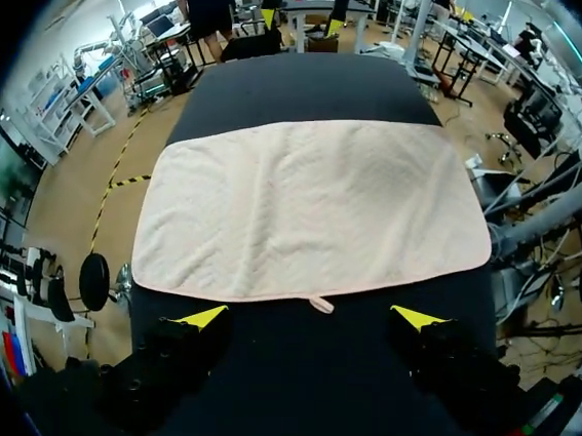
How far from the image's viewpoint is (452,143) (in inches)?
15.04

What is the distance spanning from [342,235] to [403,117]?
334mm

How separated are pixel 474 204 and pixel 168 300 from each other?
583mm

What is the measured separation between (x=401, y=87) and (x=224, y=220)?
1.867ft

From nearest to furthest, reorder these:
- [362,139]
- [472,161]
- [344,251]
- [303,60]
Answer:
1. [344,251]
2. [362,139]
3. [303,60]
4. [472,161]

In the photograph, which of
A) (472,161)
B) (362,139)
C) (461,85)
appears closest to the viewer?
(362,139)

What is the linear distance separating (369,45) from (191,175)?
2398 mm

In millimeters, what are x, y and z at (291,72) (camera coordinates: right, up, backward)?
(-8, 411, -513)

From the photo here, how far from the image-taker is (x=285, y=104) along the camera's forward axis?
0.450m

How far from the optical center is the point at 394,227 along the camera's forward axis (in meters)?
0.316

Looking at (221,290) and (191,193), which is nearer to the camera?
(221,290)

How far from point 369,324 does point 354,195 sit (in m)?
0.203

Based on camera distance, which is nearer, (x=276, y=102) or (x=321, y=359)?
(x=321, y=359)

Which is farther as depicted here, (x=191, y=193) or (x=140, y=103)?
(x=140, y=103)

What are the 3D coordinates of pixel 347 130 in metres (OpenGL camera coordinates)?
(0.109, 0.175, -0.398)

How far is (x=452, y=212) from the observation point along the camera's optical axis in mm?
315

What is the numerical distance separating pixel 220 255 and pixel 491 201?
118.1 cm

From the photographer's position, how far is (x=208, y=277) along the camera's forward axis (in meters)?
0.301

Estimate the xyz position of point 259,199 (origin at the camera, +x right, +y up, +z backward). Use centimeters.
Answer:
(-5.1, 3.0, -34.6)

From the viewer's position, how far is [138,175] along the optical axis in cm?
133.7

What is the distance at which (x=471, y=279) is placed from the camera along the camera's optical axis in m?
0.262

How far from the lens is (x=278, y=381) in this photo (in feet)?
0.780

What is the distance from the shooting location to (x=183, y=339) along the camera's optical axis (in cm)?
6.4
